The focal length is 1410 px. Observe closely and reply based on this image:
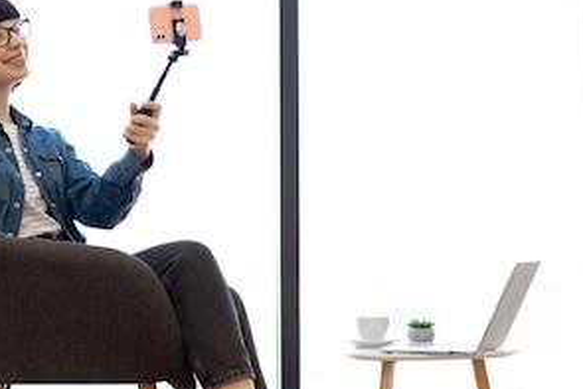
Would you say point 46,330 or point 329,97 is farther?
point 329,97

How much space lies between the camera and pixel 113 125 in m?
3.34

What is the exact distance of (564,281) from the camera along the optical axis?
136 inches

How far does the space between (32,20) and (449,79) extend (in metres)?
1.01

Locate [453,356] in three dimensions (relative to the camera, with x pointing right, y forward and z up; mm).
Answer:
(308, 2743, -309)

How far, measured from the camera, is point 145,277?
8.46ft

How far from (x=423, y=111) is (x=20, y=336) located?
1264mm

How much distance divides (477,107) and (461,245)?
337 mm

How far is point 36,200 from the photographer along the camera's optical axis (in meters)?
2.87

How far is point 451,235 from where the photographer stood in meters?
3.41

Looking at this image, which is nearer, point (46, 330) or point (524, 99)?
point (46, 330)

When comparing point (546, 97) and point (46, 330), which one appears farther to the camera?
point (546, 97)

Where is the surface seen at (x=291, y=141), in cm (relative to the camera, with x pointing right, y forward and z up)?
(0, 332, 13)

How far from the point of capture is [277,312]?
11.0 feet

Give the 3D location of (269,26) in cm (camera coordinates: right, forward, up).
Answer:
(-5, 340, 40)

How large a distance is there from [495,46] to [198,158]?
77 cm

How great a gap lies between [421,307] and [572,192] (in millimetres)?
460

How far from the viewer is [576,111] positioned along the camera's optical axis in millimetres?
3486

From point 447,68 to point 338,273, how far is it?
1.85 feet

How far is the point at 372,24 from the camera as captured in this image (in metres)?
3.43

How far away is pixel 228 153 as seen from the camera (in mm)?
3371
